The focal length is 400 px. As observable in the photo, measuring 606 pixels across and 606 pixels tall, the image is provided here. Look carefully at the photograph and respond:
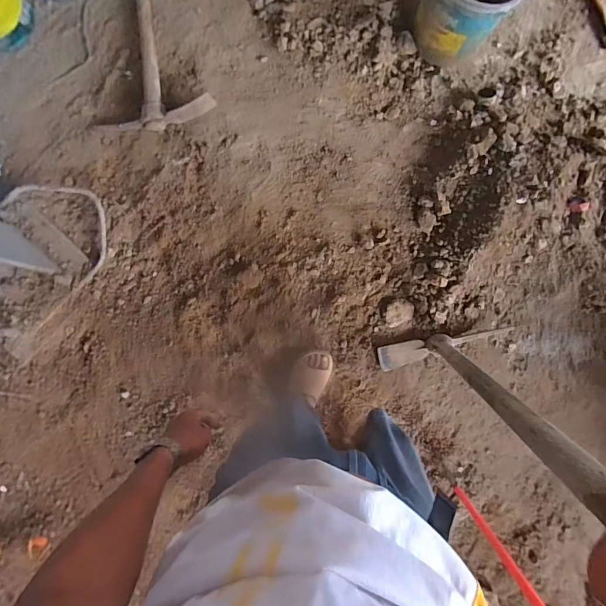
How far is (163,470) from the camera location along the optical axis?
531mm

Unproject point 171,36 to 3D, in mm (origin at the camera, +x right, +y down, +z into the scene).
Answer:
(-492, -1009, 1476)

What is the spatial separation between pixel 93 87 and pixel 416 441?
1.749m

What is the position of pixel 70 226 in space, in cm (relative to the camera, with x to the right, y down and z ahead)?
(-83.4, -28.2, 148.0)

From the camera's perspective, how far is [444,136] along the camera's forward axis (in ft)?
4.402

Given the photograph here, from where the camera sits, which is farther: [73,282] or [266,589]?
[73,282]

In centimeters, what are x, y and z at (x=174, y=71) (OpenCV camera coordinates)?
(-47.4, -86.9, 147.0)

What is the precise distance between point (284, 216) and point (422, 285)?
1.773 feet

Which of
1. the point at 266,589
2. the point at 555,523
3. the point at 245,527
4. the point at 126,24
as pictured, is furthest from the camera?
the point at 126,24

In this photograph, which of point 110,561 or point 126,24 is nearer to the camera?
point 110,561

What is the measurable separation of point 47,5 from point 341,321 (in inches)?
64.80

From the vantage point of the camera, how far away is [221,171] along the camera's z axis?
4.696ft

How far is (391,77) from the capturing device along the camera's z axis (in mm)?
1390

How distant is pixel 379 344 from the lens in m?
1.369

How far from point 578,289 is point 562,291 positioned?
5.5cm

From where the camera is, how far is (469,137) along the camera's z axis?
1303mm

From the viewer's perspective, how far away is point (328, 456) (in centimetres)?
58.6

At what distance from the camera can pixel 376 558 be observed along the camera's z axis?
326 mm

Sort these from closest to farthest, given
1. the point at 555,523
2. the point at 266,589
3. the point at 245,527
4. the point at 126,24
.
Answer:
the point at 266,589 < the point at 245,527 < the point at 555,523 < the point at 126,24

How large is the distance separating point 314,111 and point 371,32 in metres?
0.360

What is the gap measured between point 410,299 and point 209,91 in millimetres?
1053

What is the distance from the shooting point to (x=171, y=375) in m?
1.421

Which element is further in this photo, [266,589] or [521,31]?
[521,31]
